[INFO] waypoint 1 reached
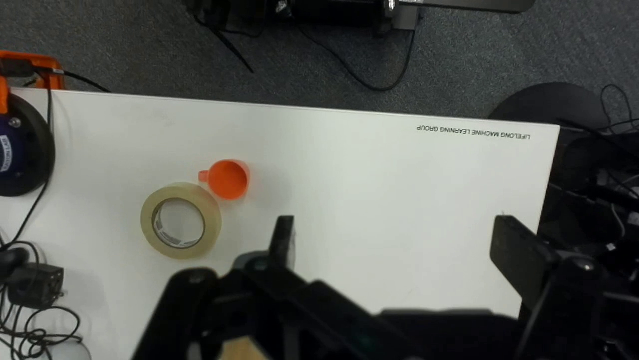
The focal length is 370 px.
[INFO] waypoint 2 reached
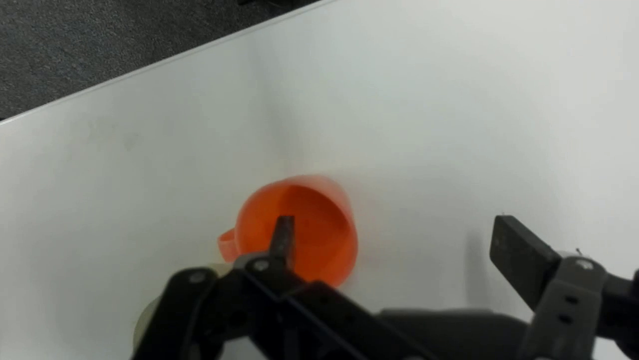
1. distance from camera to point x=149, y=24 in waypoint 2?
Depth: 100.1 cm.
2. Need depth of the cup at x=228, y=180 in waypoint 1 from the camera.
The cup at x=228, y=180 in waypoint 1 sits about 53.6 cm away.
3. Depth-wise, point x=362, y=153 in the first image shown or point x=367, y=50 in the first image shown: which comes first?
That would be point x=362, y=153 in the first image shown.
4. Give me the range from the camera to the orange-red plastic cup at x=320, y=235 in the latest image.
Roughly 20.4 cm from the viewpoint.
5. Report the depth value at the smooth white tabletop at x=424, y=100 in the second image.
Depth: 17.9 cm.
